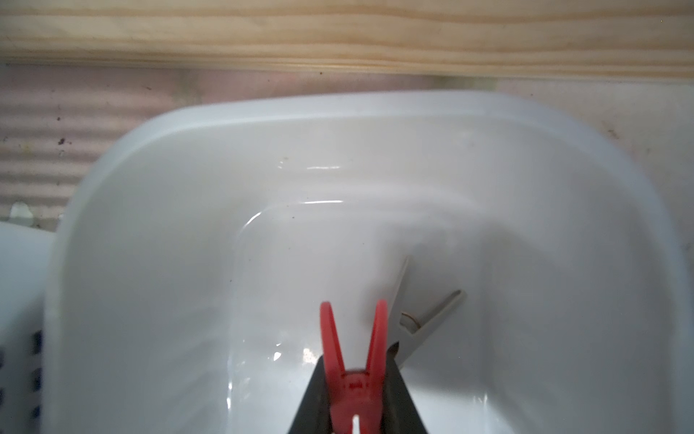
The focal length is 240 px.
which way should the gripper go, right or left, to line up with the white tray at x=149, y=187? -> left
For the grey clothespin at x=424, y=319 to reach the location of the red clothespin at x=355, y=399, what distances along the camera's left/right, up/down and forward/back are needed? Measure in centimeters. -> 3.3 cm to the left, then 0.7 cm down, then 4.3 cm back
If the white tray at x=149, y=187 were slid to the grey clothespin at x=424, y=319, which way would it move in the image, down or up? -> down
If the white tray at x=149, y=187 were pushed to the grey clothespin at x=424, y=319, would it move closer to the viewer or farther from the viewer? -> farther
